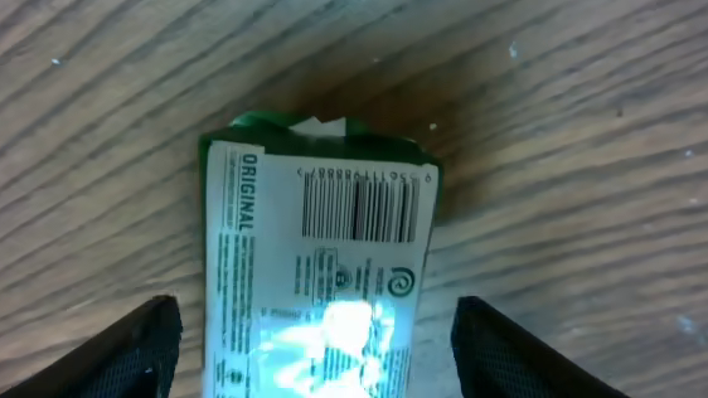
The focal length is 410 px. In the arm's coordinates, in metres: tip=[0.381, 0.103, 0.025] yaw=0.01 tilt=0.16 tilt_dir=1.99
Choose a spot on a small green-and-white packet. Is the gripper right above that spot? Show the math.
Small green-and-white packet: at (314, 265)
Going straight down, the gripper lands at: (309, 319)
Gap right in the image ≈ 0.001 m
Gap up in the image ≈ 0.016 m
Image right, in the arm's axes = (cos(yaw), sin(yaw)) = (cos(0.01), sin(0.01)) = (1.000, 0.010)
Image up, in the arm's axes = (-sin(yaw), cos(yaw)) = (-0.010, 1.000)
Move = gap right × image right + gap up × image up = 0.001 × (1.000, 0.010) + 0.016 × (-0.010, 1.000) = (0.001, 0.016) m
New position = tip + move = (0.381, 0.103) + (0.001, 0.016) = (0.382, 0.119) m
Distance to move = √(0.001² + 0.016²) = 0.016 m
Lined up (within 0.02 m)? 0.016 < 0.02, so yes
